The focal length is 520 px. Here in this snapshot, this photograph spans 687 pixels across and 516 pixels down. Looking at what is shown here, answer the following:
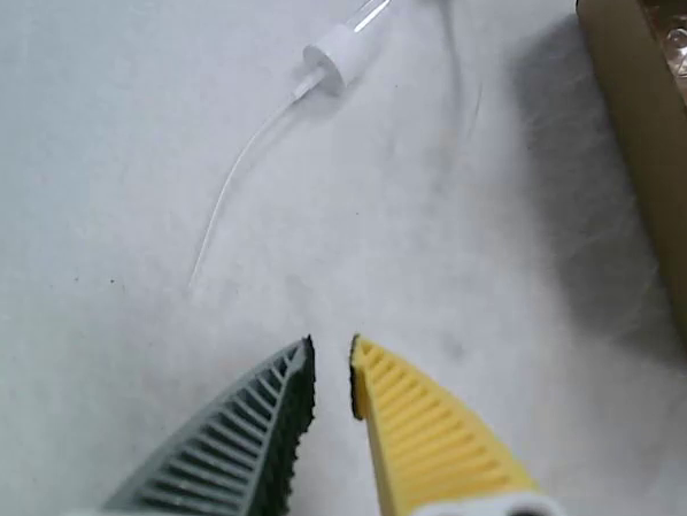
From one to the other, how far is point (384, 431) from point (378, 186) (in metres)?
0.127

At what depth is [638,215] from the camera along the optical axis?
0.594ft

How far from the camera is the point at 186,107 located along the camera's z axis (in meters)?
0.252

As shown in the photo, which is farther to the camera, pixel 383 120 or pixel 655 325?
pixel 383 120

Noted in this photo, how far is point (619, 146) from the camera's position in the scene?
0.193 metres

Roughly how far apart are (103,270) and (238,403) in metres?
0.142

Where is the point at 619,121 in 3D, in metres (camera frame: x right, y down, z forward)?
(0.102, -0.050, 0.191)

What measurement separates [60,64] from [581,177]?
27.3 centimetres

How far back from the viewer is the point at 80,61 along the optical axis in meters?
0.285

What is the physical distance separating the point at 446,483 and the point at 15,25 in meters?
0.361

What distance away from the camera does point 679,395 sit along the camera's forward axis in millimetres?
155

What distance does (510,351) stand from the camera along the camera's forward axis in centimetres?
17.1

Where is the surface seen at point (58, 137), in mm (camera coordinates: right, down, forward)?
(-143, -61, 263)

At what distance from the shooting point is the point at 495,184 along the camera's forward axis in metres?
0.198

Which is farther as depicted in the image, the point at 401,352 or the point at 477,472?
the point at 401,352

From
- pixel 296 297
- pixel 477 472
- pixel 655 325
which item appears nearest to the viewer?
pixel 477 472

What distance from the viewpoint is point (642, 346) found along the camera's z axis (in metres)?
0.163

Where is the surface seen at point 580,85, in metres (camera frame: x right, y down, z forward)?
(0.095, -0.069, 0.209)

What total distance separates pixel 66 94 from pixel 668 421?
303 mm

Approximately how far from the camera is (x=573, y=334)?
169 mm

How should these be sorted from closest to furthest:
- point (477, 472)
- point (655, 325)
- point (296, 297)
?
point (477, 472), point (655, 325), point (296, 297)

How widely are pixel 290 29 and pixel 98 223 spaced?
5.18 inches
